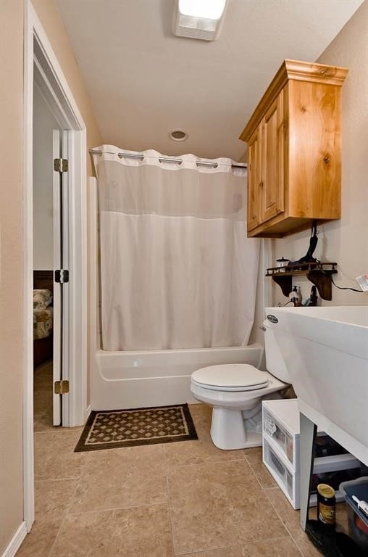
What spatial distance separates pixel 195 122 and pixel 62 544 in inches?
104

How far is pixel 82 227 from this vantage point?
175 cm

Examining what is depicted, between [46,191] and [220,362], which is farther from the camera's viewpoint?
[46,191]

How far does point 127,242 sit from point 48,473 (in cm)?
151

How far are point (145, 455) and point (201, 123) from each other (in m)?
2.43

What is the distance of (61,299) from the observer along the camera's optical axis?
5.72 ft

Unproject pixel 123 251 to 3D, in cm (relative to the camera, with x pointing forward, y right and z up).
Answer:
(209, -48, 22)

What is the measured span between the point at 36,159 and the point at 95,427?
116 inches

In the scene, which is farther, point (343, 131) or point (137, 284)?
point (137, 284)

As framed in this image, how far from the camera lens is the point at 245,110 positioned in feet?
6.75

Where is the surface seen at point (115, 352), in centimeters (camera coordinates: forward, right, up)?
(206, -54, -58)

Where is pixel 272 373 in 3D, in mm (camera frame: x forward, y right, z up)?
(1695, 569, -611)

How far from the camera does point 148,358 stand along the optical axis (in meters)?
2.04

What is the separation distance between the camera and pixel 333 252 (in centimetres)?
144

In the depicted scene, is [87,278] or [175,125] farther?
[175,125]

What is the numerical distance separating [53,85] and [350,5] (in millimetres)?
1520

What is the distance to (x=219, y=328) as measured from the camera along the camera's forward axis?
2.24 meters

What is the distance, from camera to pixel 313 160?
1395 mm

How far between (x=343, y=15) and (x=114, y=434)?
2.68 m

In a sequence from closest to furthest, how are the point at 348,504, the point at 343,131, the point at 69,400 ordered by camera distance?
1. the point at 348,504
2. the point at 343,131
3. the point at 69,400

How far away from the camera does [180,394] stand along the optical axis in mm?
2066

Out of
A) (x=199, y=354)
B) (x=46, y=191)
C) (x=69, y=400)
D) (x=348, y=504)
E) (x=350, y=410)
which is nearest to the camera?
(x=350, y=410)

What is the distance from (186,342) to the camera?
219 cm
